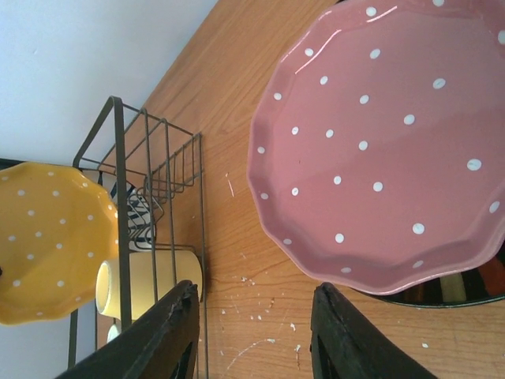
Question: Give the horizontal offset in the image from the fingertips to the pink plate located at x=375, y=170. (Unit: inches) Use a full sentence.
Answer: Centering the tool tip on the pink plate located at x=375, y=170 calls for a sideways translation of 3.0 in right.

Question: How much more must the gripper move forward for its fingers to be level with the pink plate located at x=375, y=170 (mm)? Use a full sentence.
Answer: The gripper's remaining advance to be level with the pink plate located at x=375, y=170 is 113 mm.

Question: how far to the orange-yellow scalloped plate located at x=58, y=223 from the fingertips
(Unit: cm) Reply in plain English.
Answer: Straight-line range from the fingertips to the orange-yellow scalloped plate located at x=58, y=223: 39.9 cm.

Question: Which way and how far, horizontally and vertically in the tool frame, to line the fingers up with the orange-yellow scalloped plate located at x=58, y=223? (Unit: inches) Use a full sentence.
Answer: It's 10.2 in left and 6.1 in down in the gripper's frame.

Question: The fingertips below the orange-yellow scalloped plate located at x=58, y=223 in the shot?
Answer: Yes.

